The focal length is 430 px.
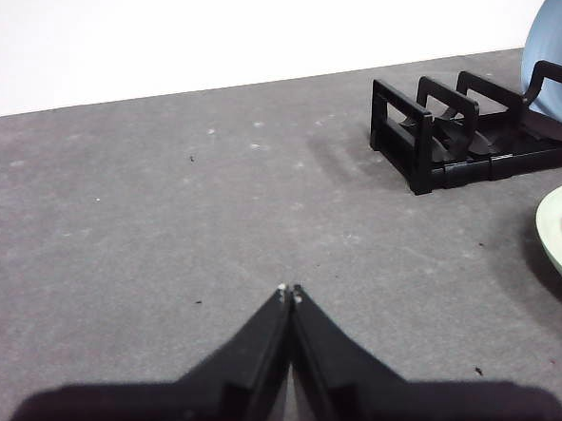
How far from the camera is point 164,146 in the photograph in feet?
1.76

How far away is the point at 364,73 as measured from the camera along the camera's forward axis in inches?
29.41

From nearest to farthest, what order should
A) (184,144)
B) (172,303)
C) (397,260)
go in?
(172,303) → (397,260) → (184,144)

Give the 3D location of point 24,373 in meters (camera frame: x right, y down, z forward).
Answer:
(-0.155, 0.099, 0.264)

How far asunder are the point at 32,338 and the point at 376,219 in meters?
0.27

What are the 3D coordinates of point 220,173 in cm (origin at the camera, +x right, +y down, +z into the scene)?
(-6.6, -4.0, 46.6)

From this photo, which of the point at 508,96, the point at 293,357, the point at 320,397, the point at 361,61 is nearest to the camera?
the point at 320,397

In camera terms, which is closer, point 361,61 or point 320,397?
point 320,397

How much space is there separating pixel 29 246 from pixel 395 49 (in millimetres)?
672

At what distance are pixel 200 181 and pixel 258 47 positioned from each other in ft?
1.21

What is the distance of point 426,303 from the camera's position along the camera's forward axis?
0.29 meters

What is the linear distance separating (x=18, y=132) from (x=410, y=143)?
535 mm

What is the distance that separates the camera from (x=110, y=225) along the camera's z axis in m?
0.39

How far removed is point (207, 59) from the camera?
0.72 m

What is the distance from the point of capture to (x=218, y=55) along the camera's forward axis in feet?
2.35

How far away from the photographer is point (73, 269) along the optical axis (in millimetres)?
344

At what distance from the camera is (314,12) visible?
0.72 metres

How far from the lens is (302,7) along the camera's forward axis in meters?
0.71

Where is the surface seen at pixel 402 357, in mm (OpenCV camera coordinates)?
(72, 87, 253)

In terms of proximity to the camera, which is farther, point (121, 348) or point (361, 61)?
point (361, 61)

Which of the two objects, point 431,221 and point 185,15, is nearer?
point 431,221

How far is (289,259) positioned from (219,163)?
0.631ft

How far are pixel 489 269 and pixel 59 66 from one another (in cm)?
66.2
